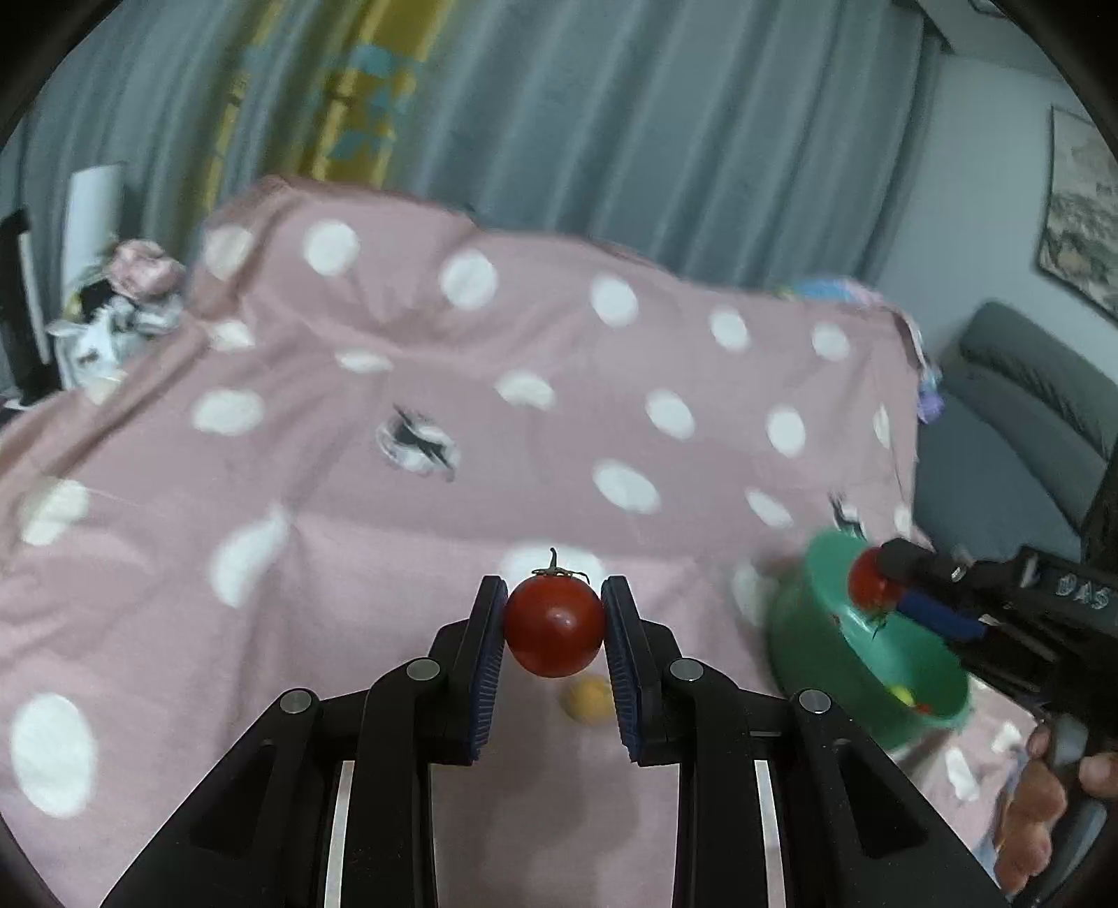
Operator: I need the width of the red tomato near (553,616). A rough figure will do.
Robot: 3 centimeters.
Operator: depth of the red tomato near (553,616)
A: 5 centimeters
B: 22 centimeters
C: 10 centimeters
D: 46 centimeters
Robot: C: 10 centimeters
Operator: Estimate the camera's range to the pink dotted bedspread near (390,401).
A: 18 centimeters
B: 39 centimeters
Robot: B: 39 centimeters
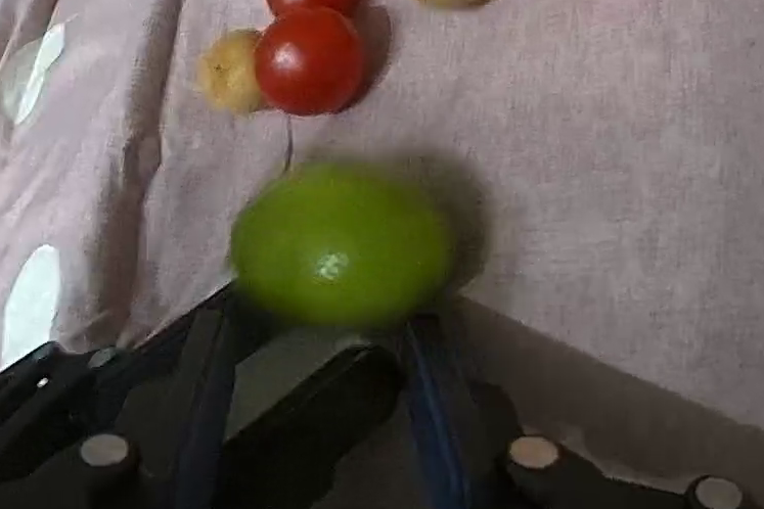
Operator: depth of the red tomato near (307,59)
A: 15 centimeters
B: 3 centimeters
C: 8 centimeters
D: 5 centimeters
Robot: A: 15 centimeters
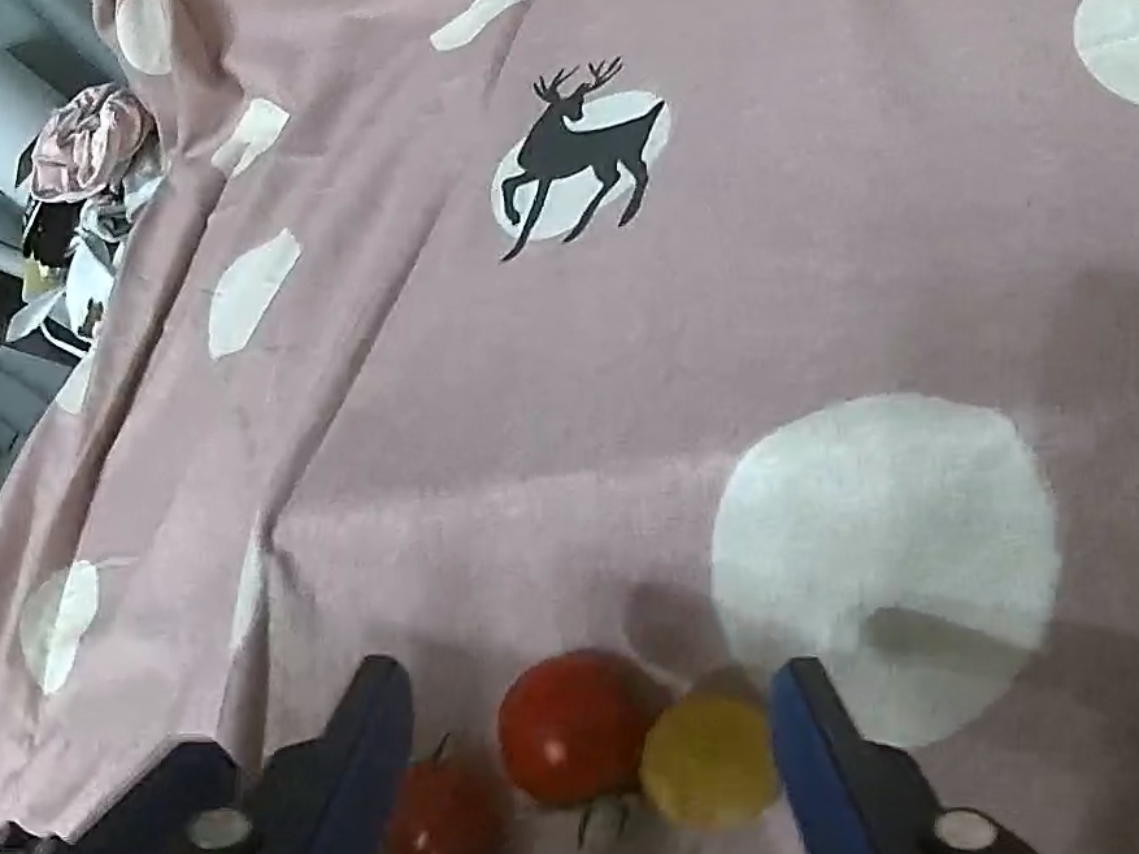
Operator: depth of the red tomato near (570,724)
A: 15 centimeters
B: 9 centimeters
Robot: A: 15 centimeters
